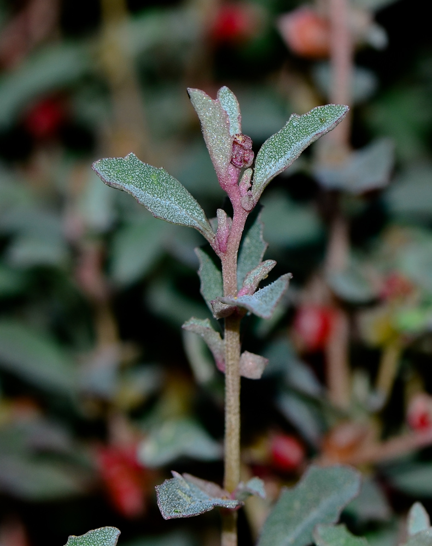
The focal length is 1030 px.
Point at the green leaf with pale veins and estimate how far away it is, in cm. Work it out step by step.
Pixel: (154, 191)
Edges: (101, 159), (213, 233)
Apparent span = sqrt((213 - 101)^2 + (233 - 159)^2) = 134 px
True span ≈ 1.0 cm
Depth = focal length * true span / apparent span = 1030 * 1.0 / 134 = 7.7 cm
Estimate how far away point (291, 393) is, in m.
0.106
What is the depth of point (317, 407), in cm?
10.5
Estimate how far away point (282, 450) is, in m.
0.104
